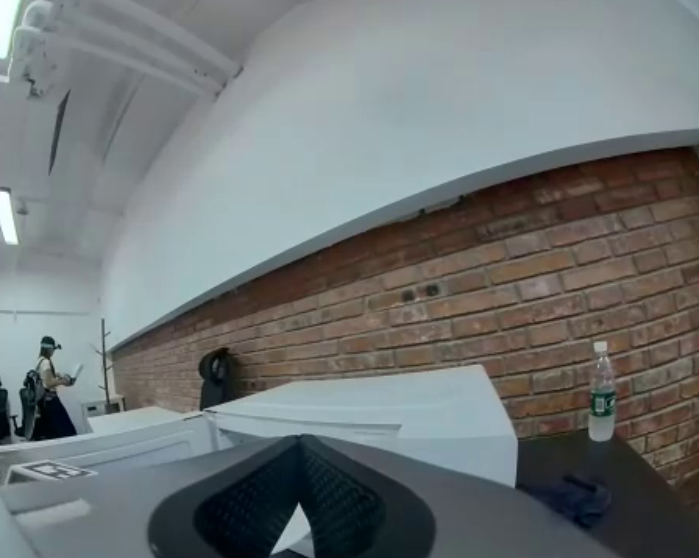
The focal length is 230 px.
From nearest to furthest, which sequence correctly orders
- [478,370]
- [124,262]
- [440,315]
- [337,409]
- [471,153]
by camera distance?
[337,409] < [478,370] < [471,153] < [440,315] < [124,262]

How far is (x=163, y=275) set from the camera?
4.276ft

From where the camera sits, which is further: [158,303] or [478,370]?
[158,303]

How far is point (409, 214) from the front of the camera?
744mm

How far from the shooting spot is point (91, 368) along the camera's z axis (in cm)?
229.4

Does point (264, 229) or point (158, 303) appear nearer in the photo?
point (264, 229)

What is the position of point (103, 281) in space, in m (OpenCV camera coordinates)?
(-4.098, -0.154, 2.718)

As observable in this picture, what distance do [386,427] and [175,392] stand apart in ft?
6.163

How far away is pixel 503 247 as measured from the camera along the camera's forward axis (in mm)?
634

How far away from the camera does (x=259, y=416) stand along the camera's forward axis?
282mm

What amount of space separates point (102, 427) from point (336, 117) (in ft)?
6.998

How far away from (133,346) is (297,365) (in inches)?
100.46

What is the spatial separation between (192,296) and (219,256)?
304mm

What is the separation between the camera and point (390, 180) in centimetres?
66.8

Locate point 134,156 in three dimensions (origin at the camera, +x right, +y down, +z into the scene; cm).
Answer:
(-212.1, -140.5, 175.9)

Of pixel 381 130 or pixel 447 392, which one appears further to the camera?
pixel 381 130

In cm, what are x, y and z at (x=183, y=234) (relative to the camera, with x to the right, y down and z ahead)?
(-98.4, -30.7, 121.7)

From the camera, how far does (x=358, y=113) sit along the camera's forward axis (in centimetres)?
75.7

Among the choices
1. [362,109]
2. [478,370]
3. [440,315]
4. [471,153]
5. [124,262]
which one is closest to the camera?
[478,370]

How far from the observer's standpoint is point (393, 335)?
0.729 metres

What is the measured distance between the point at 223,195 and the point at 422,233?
92.3cm

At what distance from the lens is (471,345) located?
62.5 centimetres

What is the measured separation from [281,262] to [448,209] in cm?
60.5
